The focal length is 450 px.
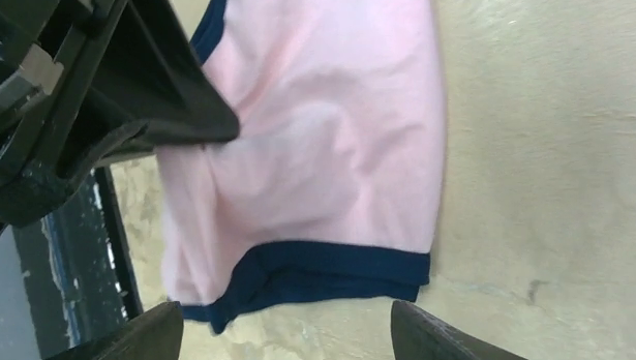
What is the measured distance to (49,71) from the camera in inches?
3.29

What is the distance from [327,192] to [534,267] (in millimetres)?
103

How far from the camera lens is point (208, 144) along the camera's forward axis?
20.2 centimetres

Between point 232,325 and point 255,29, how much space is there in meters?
0.182

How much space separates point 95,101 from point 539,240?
0.189 m

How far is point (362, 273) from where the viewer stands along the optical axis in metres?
0.237

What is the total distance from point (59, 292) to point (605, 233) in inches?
14.51

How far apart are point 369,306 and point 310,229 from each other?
53 millimetres

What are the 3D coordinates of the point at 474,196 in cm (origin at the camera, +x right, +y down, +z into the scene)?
(7.3, 0.8, 21.7)

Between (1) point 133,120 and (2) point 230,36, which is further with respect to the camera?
(2) point 230,36

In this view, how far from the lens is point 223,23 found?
256mm

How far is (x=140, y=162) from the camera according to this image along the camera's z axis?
30.9 centimetres

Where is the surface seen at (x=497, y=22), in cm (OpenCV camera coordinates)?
(8.0, -7.1, 20.9)

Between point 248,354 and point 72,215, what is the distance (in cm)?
17.8

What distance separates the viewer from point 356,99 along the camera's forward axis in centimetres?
22.9

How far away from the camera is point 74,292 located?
0.341 metres

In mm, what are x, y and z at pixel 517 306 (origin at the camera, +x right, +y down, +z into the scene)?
(93, 59, 213)

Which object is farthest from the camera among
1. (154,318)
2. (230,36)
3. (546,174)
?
(230,36)

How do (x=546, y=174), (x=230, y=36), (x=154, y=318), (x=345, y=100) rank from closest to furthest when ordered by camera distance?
(x=154, y=318) < (x=546, y=174) < (x=345, y=100) < (x=230, y=36)

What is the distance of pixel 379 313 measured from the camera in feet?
0.794

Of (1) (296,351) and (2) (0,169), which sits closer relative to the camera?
(2) (0,169)

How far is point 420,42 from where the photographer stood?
21.7 cm

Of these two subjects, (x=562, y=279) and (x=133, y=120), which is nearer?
(x=133, y=120)
